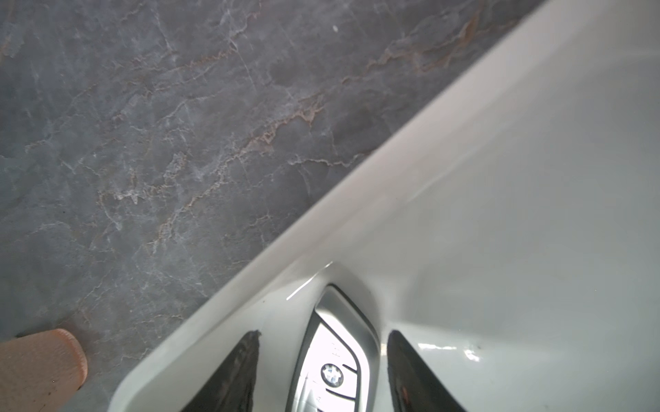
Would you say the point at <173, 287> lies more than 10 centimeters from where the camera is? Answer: Yes.
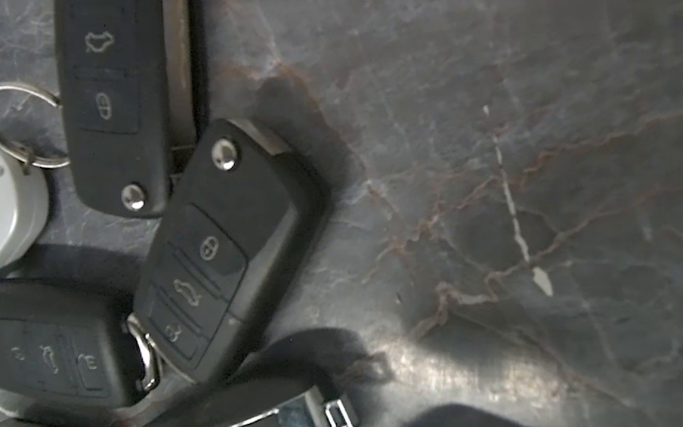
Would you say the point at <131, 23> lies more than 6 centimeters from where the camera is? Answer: Yes.
